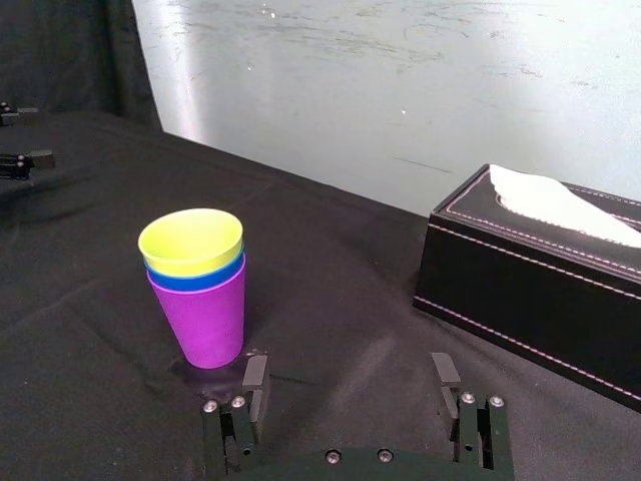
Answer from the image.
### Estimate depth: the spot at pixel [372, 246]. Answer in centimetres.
42.5

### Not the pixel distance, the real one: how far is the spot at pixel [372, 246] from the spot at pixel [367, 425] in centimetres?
20.9

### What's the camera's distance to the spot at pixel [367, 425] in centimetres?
25.3

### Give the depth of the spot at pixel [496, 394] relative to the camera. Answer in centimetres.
27.2

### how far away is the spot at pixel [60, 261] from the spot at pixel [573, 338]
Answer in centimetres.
45.9

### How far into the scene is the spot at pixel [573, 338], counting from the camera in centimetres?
27.0

